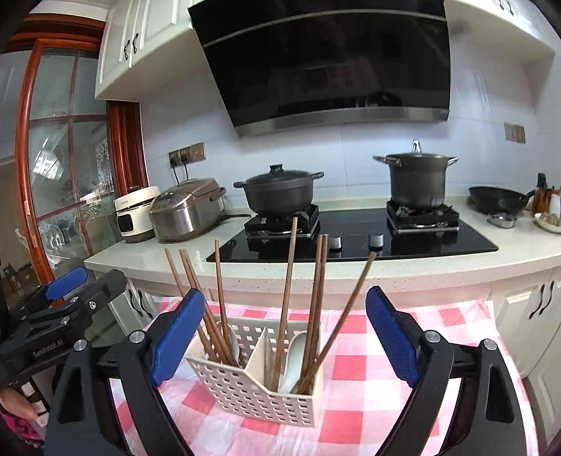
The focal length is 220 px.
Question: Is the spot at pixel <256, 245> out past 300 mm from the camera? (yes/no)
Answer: Yes

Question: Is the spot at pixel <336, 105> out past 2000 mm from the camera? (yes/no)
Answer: No

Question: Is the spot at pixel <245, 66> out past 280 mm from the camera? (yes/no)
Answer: Yes

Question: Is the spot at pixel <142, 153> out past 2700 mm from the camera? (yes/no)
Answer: No

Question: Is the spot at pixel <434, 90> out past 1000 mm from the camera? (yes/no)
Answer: No

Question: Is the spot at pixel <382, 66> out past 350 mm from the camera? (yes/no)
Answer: Yes

